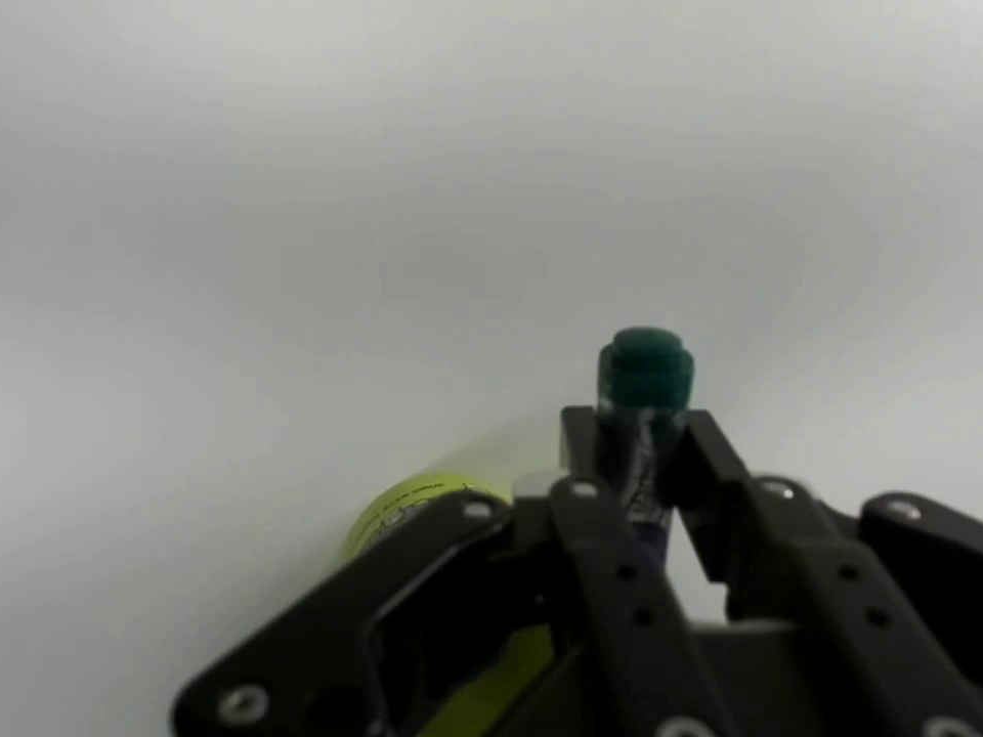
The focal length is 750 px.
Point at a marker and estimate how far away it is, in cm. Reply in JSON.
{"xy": [645, 361], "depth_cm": 15.1}
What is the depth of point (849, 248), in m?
0.371
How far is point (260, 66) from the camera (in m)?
0.281
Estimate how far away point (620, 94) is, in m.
0.322
